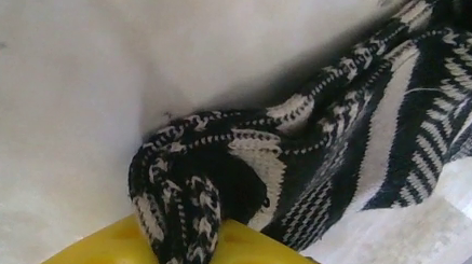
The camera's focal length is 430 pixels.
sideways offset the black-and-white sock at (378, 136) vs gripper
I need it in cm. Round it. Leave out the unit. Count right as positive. +5
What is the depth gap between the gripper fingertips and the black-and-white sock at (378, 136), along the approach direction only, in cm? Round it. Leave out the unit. 3
